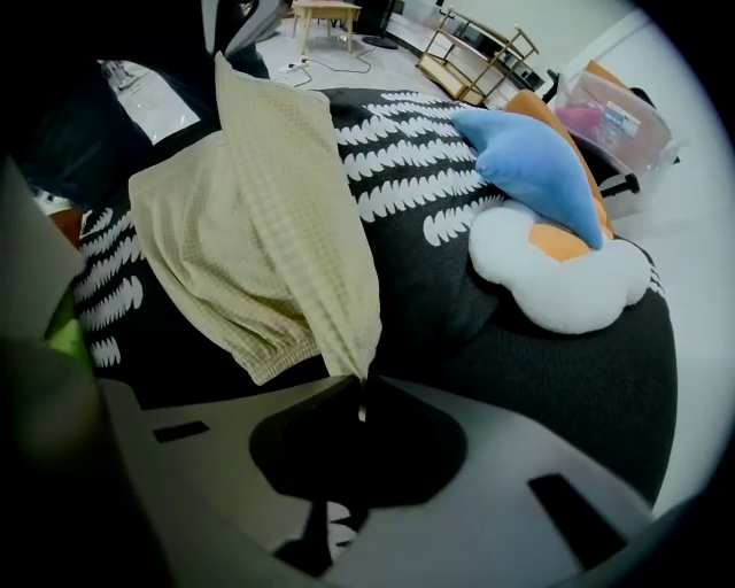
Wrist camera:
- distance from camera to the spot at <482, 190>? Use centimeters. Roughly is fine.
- 25 cm from the camera.
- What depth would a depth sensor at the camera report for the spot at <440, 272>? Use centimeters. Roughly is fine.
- I'd estimate 22 cm.
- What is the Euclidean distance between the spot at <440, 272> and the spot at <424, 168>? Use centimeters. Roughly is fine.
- Around 17 cm, point to point.
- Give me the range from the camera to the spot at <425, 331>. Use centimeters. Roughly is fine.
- I'd estimate 21 cm.
